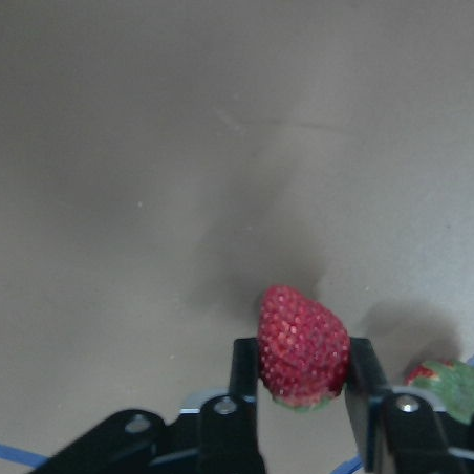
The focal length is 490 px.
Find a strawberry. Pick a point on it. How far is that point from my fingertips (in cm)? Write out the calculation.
Where the fingertips would meet: pixel (302, 369), depth ~ 15.9 cm
Strawberry: pixel (304, 341), depth ~ 14.1 cm
Ahead = object depth - fingertip depth = 14.1 - 15.9 = -1.8 cm
Right of the fingertips ~ -0.1 cm
Down from the fingertips ~ -1.2 cm
Distance = sqrt(ahead**2 + right**2 + down**2) = sqrt((-1.8)**2 + (-0.1)**2 + (-1.2)**2) = 2.2 cm
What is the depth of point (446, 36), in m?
0.12
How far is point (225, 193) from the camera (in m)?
0.14
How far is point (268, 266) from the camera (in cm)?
15.3
